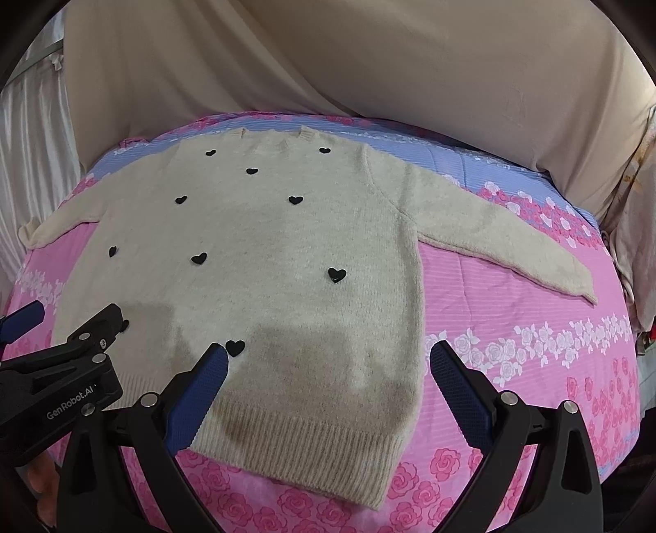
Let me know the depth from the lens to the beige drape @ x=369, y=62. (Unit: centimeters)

approximately 35.3 cm

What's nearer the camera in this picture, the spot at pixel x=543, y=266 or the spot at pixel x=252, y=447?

the spot at pixel x=252, y=447

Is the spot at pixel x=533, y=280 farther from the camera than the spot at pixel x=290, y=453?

yes

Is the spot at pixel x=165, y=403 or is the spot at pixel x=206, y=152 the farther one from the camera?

the spot at pixel x=206, y=152

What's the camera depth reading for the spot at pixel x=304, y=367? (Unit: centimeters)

approximately 21.2 cm

